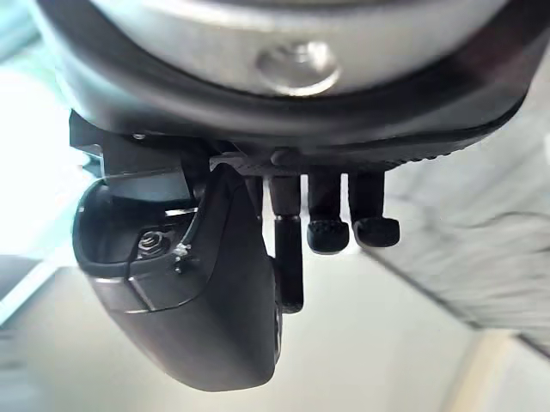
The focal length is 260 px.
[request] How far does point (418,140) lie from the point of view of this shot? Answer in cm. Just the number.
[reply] 6.6
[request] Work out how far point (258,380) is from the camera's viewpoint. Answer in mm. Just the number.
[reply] 77
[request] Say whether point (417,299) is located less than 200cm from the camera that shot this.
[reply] Yep
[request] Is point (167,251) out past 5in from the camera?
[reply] Nope
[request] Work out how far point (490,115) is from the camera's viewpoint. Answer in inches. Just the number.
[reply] 2.3
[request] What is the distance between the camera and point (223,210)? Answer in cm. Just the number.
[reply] 6.3
